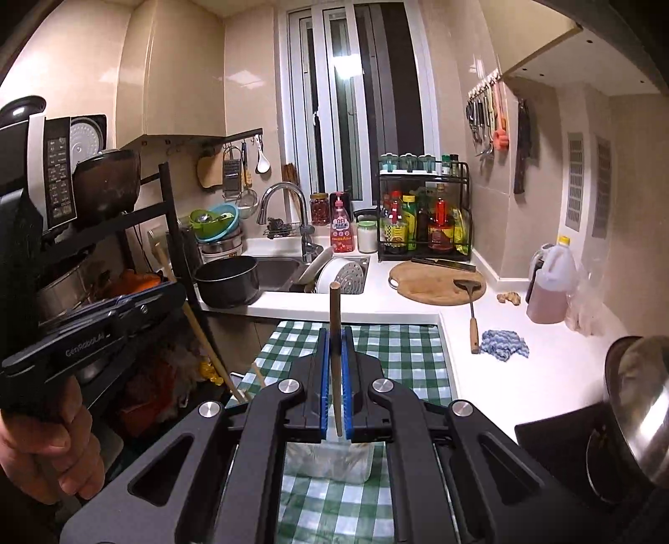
Operator: does the spot at (430, 75) sit further than 45 cm away from the lens
Robot: Yes.
Operator: The black pot seen at (228, 280) — depth?
Robot: Estimated at 72.1 cm.
Operator: Can you tell me which is farther away, the black shelf rack seen at (126, 217) or the spatula seen at (472, 309)?
Robot: The spatula lies farther out.
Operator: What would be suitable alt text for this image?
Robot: Gripper's view of a busy home kitchen counter with utensils, bottles and cookware.
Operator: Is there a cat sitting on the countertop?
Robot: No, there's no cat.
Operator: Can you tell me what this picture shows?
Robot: A black gripper holds a wooden stick upright in a cluttered kitchen with a sink, a rack of bottles, pans and a checked cloth, while a hand is visible at the left edge.
Operator: Checking: how far is the green checked cloth seen at (402, 347) from my camera right now?
Robot: Close to 64.0 cm.
